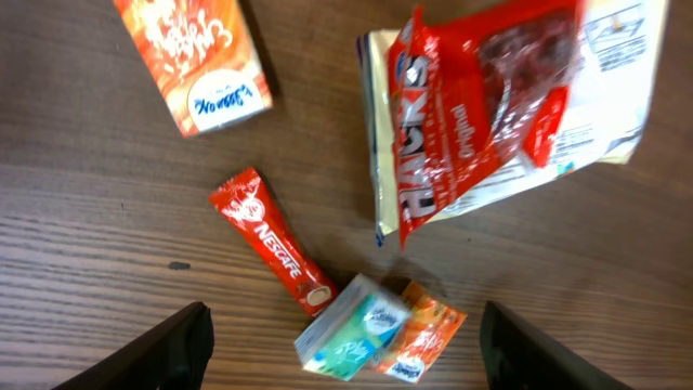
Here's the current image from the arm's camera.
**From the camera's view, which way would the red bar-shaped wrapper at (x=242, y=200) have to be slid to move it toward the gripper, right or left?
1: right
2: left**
1

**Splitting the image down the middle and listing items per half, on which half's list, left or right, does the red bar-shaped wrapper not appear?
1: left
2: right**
2

